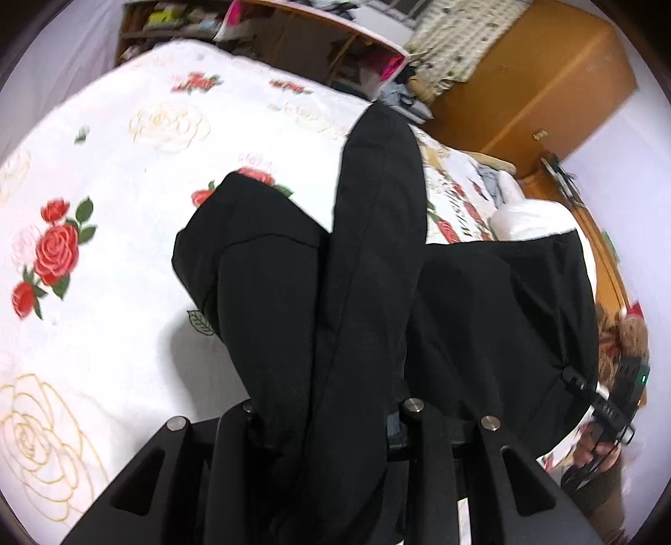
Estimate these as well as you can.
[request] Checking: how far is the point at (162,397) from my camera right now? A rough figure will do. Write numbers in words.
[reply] Seven inches
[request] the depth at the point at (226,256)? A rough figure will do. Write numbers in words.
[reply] Four inches
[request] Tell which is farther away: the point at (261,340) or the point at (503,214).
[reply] The point at (503,214)
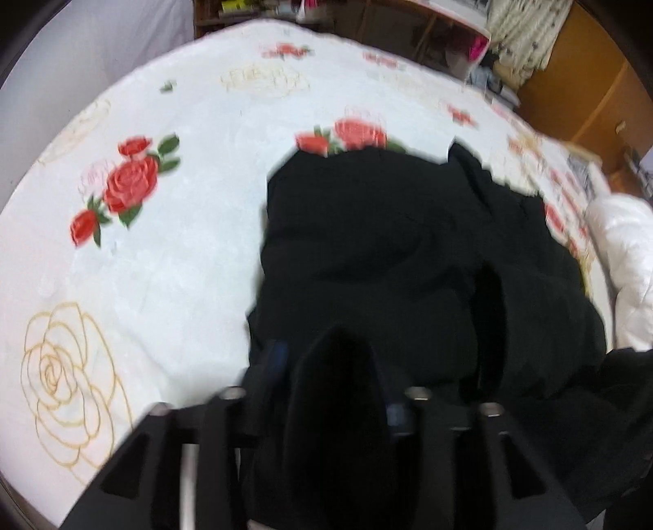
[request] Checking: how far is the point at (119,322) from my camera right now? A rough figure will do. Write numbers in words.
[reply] Seven inches
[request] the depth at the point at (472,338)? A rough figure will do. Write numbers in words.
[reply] Seven inches
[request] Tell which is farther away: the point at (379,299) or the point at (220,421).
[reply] The point at (379,299)
